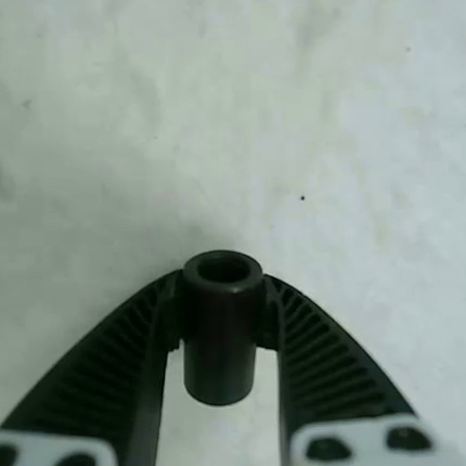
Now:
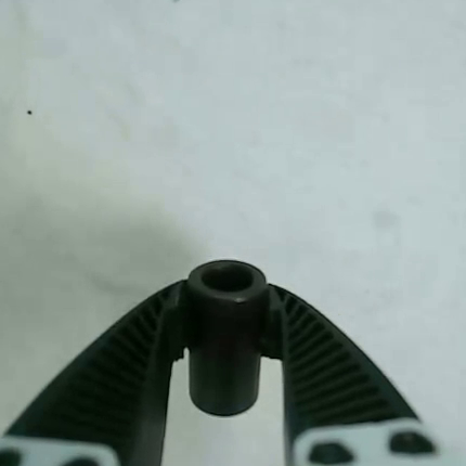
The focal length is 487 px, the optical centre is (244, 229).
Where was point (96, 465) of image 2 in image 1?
on the gripper
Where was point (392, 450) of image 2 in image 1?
on the gripper
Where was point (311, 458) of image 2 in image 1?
on the gripper
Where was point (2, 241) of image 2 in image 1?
hidden
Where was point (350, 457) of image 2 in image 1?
on the gripper
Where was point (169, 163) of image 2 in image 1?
[407, 275]
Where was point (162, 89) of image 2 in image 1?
[422, 205]
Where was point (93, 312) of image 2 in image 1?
hidden
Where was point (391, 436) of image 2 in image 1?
on the gripper
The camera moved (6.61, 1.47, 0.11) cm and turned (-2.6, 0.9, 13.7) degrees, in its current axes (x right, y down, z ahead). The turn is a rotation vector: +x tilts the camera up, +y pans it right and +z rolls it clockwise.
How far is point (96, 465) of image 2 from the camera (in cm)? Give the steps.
In image 1: it moves with the camera, so can't triangulate
Estimated depth: about 7.3 cm
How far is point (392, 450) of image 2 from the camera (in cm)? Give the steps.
In image 1: it moves with the camera, so can't triangulate
Estimated depth: about 7.5 cm
